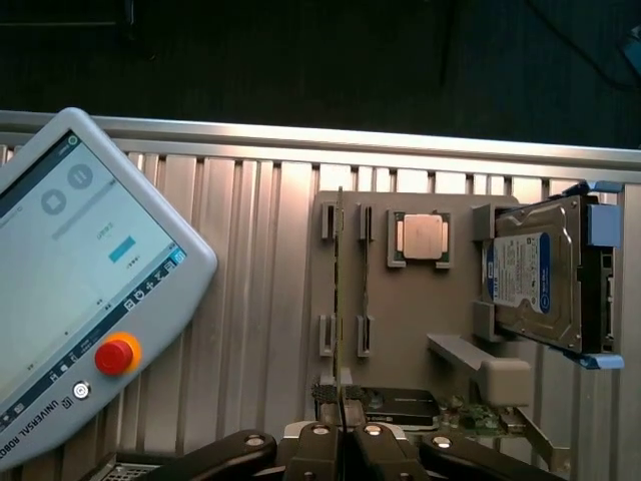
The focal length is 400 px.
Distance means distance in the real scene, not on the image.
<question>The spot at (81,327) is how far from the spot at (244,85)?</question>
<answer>Straight line: 1075 mm.</answer>
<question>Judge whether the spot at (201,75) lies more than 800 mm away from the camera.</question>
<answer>yes</answer>
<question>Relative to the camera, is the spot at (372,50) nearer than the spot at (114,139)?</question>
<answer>no</answer>
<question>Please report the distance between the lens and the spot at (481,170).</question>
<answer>About 409 mm.</answer>
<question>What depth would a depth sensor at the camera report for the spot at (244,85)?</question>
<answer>Somewhere near 1263 mm.</answer>
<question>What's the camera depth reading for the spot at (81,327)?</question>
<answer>365 mm from the camera.</answer>
